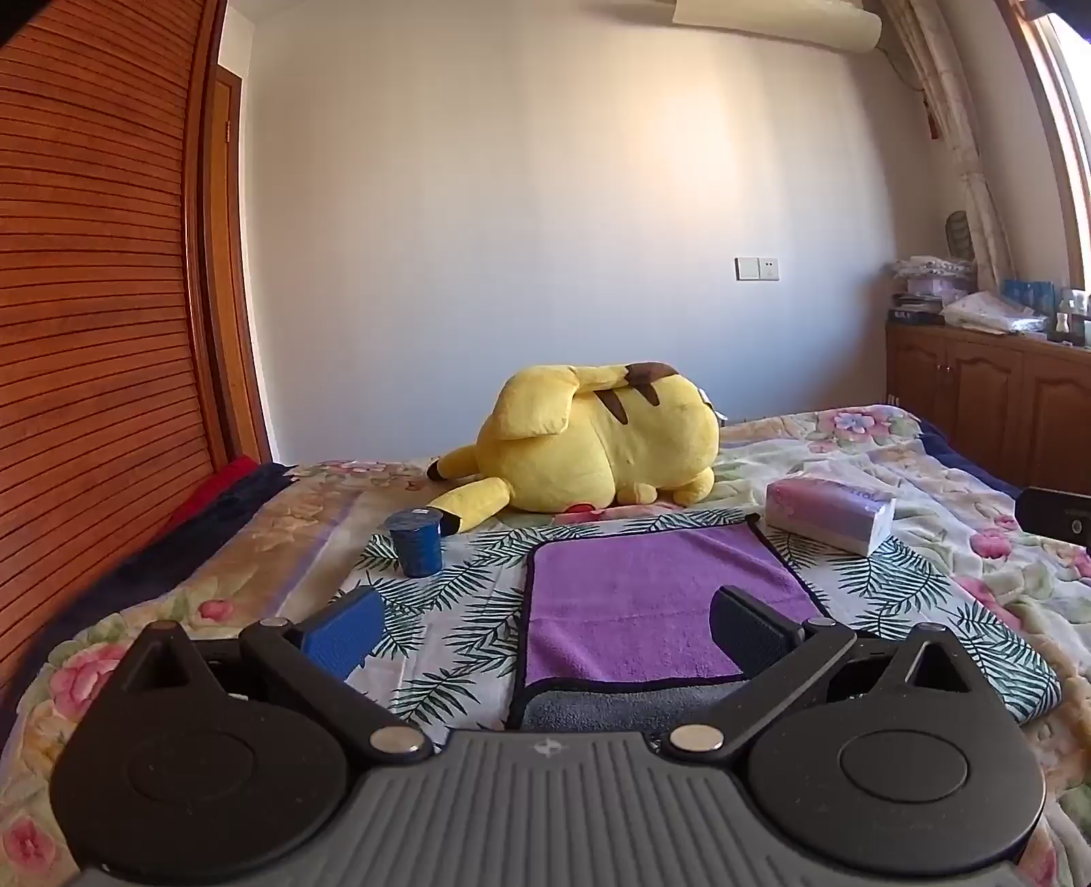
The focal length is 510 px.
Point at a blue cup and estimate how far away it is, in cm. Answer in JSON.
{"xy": [414, 543], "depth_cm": 53.2}
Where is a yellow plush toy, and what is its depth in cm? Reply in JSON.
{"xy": [587, 444], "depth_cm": 72.6}
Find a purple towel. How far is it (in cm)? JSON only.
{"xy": [635, 601], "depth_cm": 45.8}
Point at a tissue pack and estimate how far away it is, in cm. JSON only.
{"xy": [832, 512], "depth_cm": 50.7}
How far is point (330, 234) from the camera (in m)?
1.536
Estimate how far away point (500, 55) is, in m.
1.342
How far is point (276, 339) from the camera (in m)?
1.643
